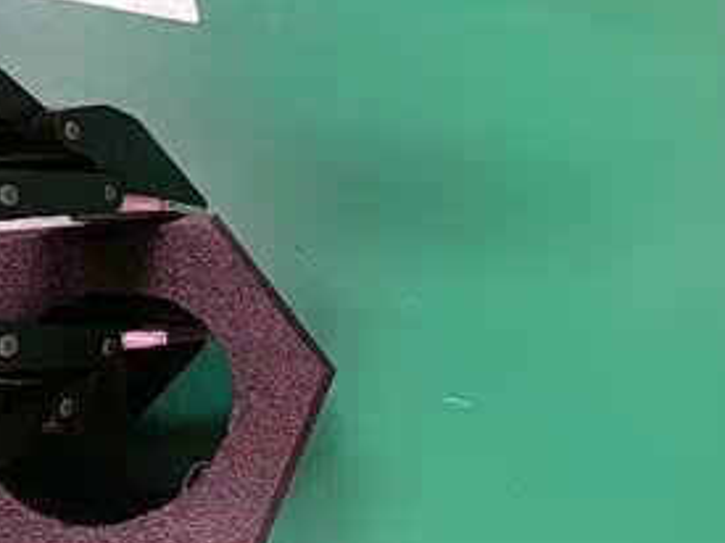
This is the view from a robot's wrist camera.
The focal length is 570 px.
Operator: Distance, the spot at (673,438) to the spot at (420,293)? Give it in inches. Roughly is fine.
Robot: 5 in
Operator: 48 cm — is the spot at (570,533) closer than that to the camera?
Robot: yes
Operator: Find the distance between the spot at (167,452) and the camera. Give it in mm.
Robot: 193 mm
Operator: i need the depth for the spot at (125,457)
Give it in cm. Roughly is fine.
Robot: 19 cm
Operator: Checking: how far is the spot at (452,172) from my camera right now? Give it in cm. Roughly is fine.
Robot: 25 cm
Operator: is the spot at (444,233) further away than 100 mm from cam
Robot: yes
